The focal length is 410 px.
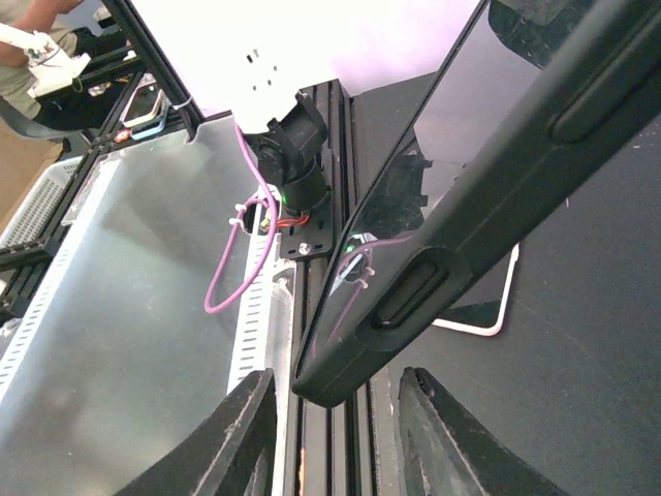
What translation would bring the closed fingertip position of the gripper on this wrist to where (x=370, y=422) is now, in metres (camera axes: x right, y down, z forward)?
(0.037, 0.124, 0.272)

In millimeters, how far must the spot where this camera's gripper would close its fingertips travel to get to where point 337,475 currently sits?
301

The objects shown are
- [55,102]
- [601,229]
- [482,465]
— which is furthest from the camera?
[55,102]

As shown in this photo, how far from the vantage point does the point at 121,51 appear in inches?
47.46

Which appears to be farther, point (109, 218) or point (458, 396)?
point (109, 218)

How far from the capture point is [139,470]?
405 millimetres

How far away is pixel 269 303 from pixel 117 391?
0.207 metres

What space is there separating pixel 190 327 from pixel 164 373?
61mm

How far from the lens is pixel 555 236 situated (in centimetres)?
41.9

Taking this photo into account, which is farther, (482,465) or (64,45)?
(64,45)

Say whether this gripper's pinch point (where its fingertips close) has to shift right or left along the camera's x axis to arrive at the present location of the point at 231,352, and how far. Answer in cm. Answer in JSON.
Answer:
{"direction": "left", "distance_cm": 11.0}

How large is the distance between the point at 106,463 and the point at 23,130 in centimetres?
134.7

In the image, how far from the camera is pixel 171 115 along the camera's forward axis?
2.890ft

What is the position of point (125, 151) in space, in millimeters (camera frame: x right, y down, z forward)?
(-424, -207, 848)

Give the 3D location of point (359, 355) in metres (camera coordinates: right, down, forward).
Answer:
(0.007, 0.021, 0.081)

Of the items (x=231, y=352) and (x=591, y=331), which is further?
(x=231, y=352)

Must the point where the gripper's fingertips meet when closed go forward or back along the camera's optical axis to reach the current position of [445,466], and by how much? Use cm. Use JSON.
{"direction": "back", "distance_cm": 3.3}

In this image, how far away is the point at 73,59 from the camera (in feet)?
3.999

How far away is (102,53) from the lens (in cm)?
129.7

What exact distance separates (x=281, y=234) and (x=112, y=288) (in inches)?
10.68

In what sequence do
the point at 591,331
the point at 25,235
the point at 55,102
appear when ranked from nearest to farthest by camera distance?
the point at 591,331, the point at 25,235, the point at 55,102

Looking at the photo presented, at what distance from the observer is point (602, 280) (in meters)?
0.375

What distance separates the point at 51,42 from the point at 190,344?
1.191 m

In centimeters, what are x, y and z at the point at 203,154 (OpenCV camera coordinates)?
(-22.4, -17.3, 73.7)

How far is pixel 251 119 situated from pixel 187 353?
0.279 meters

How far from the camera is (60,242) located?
716 millimetres

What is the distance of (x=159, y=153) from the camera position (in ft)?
2.603
